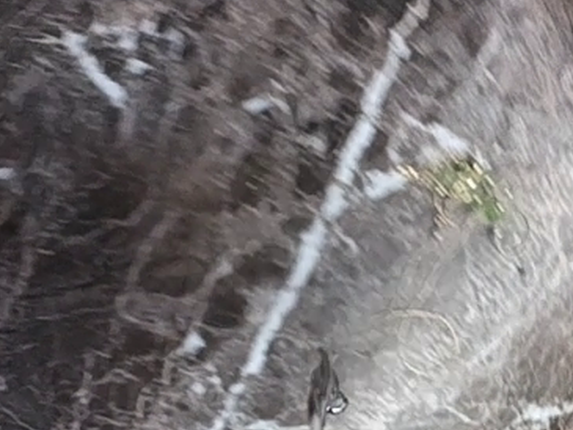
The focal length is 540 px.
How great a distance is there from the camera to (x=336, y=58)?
0.642ft

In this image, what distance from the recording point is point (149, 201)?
200mm

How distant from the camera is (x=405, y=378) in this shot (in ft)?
0.673

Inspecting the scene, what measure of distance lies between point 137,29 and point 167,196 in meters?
0.067

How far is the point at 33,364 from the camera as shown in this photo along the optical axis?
0.206 m

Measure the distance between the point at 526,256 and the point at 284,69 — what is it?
0.119 meters

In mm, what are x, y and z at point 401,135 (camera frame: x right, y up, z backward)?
(43, 30, -198)

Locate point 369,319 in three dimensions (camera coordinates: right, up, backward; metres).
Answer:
(0.032, -0.040, -0.203)

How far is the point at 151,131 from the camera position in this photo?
198 millimetres

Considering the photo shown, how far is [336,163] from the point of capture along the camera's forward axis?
19.9cm

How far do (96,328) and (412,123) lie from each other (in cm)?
14.7

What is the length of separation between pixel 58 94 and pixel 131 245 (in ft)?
0.219

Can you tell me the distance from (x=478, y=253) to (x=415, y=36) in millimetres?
87

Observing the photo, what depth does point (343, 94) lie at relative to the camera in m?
0.197

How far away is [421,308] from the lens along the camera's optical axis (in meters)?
0.203

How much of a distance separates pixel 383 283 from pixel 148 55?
12.5 centimetres

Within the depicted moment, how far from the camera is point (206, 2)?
7.64 inches

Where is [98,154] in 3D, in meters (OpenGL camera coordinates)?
(-0.073, 0.024, -0.199)
